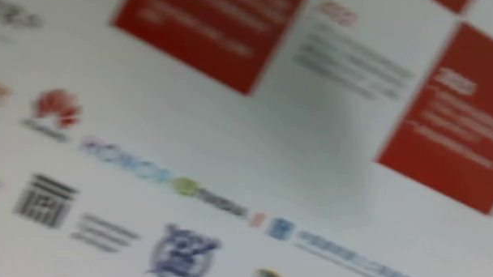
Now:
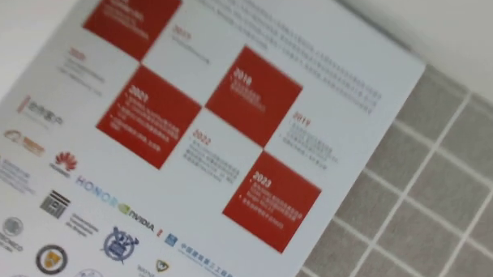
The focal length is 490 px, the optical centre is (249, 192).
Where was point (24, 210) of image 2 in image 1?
out of view
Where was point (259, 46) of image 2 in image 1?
out of view
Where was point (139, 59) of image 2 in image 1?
out of view
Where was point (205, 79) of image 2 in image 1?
out of view
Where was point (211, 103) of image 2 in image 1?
out of view
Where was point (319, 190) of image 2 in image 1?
out of view
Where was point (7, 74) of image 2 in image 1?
out of view
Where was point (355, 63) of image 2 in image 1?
out of view
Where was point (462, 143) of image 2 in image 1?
out of view
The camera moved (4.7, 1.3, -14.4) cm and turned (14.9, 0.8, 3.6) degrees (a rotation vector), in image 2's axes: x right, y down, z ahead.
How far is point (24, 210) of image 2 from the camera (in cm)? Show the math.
Same point in image 1: out of view, so can't triangulate
Depth by eye ≈ 29.0 cm
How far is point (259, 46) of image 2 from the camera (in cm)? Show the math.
Same point in image 1: out of view, so can't triangulate
Depth by eye ≈ 31.6 cm
